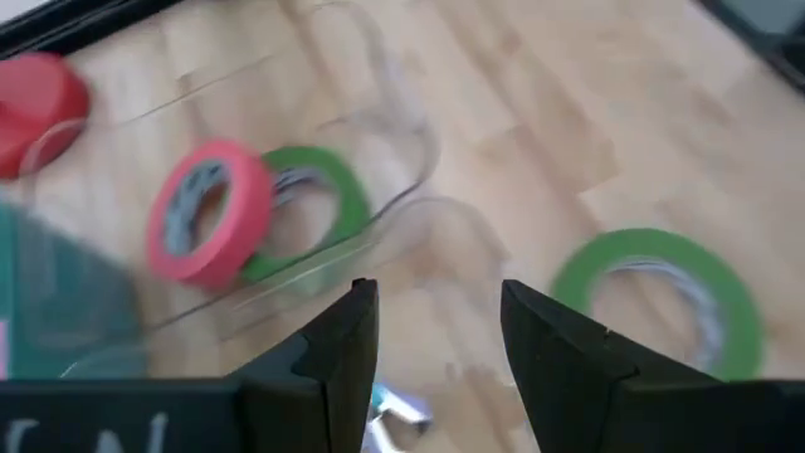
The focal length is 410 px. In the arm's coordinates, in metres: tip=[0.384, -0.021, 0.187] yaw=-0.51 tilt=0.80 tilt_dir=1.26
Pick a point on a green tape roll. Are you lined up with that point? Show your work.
Green tape roll: at (624, 246)
Going straight down, the gripper lands at: (477, 373)
Error right in the picture: about 0.104 m
Error up in the picture: about 0.076 m
Picture right, in the arm's axes = (cos(yaw), sin(yaw)) = (cos(-0.51), sin(-0.51)) = (0.873, -0.488)
Picture up, in the arm's axes = (-sin(yaw), cos(yaw)) = (0.488, 0.873)
Move = error right * picture right + error up * picture up = 0.104 * (0.873, -0.488) + 0.076 * (0.488, 0.873) = (0.128, 0.016) m
New position = tip + move = (0.384, -0.021) + (0.128, 0.016) = (0.512, -0.005) m
Length of the move = sqrt(0.128^2 + 0.016^2) = 0.129 m
Lined up (within 0.02 m)? 0.129 >= 0.02, so no
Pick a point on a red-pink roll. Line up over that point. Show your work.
Red-pink roll: at (203, 266)
Going straight down, the gripper lands at: (477, 373)
Error right in the picture: about -0.179 m
Error up in the picture: about 0.067 m
Picture right, in the arm's axes = (cos(yaw), sin(yaw)) = (cos(-0.51), sin(-0.51)) = (0.873, -0.488)
Picture up, in the arm's axes = (-sin(yaw), cos(yaw)) = (0.488, 0.873)
Move = error right * picture right + error up * picture up = -0.179 * (0.873, -0.488) + 0.067 * (0.488, 0.873) = (-0.124, 0.146) m
New position = tip + move = (0.384, -0.021) + (-0.124, 0.146) = (0.260, 0.125) m
Length of the move = sqrt((-0.124)^2 + 0.146^2) = 0.192 m
Lined up before moving (within 0.02 m)? 0.192 >= 0.02, so no
